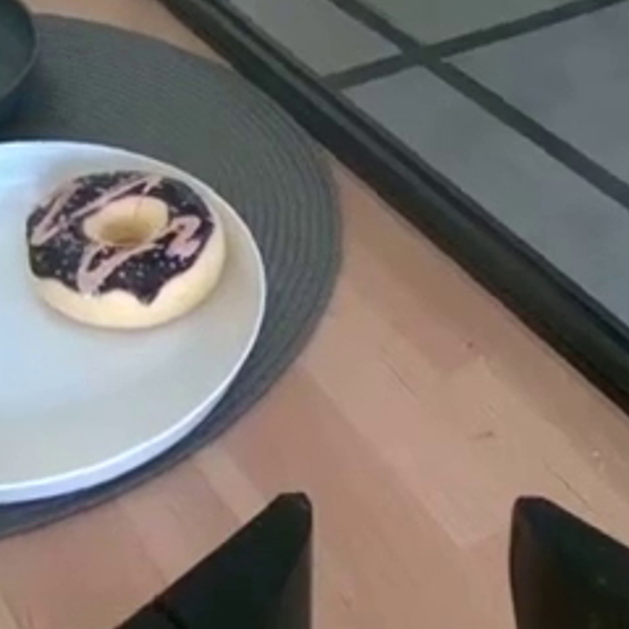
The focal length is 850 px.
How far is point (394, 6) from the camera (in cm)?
251.4
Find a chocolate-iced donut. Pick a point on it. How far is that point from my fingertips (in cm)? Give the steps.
Where the fingertips would meet: pixel (424, 556), depth: about 10.9 cm
Chocolate-iced donut: pixel (121, 229), depth: about 35.4 cm
Forward = object depth - fingertip depth = 35.4 - 10.9 = 24.5 cm
Right of the fingertips: about -10.2 cm
Down from the fingertips: about -9.4 cm
Straight-line distance = sqrt(forward^2 + right^2 + down^2) = sqrt(24.5^2 + (-10.2)^2 + (-9.4)^2) = 28.2 cm
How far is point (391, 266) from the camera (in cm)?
39.7
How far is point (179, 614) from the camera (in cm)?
7.2
